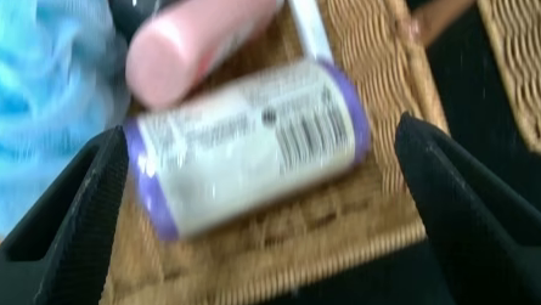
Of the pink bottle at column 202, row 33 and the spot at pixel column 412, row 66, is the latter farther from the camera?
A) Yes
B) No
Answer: A
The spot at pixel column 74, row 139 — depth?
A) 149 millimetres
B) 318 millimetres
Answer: A
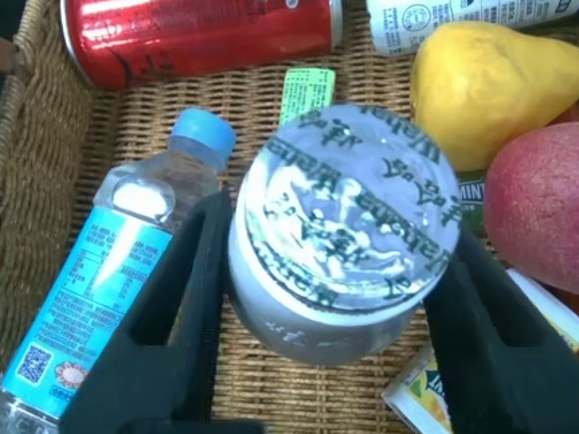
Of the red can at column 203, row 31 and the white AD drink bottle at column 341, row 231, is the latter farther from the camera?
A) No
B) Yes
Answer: A
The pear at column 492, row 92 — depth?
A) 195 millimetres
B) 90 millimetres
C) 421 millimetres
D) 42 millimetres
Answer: A
